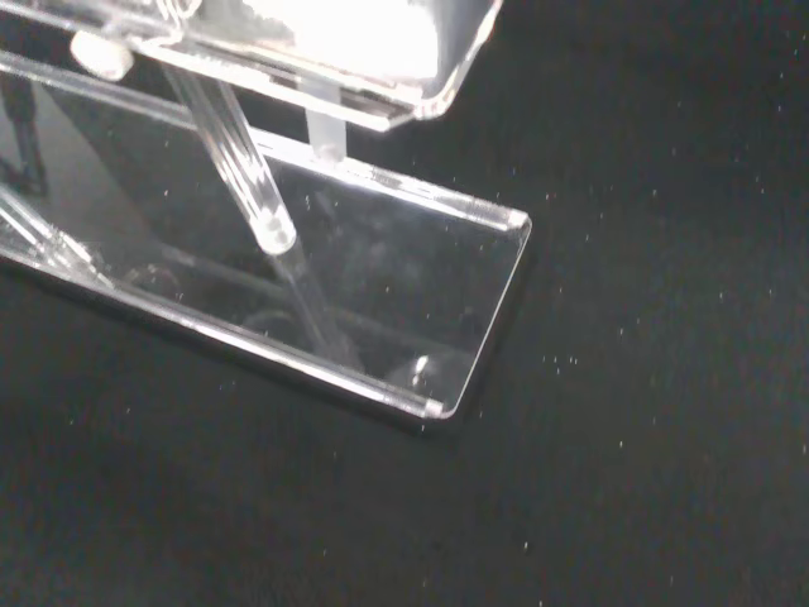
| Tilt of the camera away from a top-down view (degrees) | 26 |
